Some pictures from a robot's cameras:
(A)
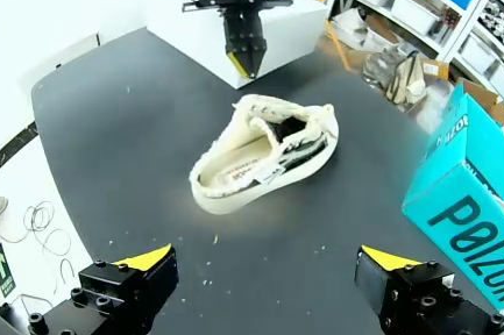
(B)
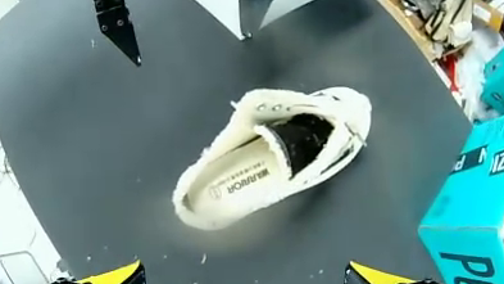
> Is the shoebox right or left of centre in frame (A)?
right
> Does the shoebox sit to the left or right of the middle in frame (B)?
right
